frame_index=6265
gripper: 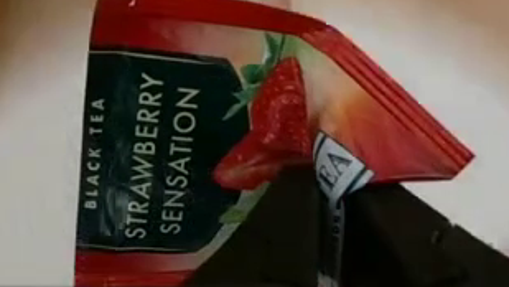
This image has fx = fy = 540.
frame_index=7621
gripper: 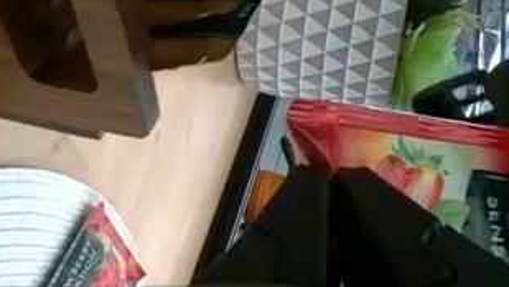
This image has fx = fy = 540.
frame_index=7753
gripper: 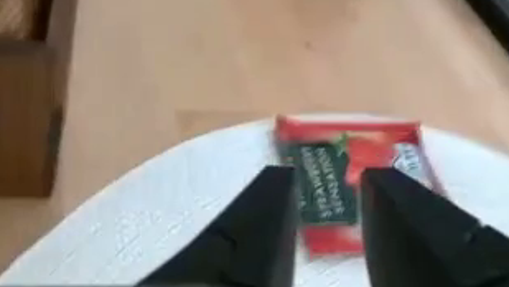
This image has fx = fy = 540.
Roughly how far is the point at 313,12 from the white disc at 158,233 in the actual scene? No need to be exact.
0.18m.
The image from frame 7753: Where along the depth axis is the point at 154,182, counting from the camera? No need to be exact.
0.20m.
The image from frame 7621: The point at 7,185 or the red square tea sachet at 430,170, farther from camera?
The point at 7,185.
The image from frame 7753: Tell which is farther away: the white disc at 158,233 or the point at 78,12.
The point at 78,12.
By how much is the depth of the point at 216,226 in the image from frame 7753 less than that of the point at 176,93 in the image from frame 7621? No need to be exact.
0.25m.
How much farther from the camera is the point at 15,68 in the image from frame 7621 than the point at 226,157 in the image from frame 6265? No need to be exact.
0.02m.
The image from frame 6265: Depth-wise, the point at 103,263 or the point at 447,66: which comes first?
The point at 103,263.
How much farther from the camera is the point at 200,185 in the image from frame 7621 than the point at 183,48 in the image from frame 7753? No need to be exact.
0.15m.
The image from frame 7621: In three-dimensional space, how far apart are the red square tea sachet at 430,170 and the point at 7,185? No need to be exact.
0.14m.
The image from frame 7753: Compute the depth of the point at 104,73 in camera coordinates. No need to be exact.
0.23m.
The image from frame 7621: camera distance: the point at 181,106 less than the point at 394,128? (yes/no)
No.
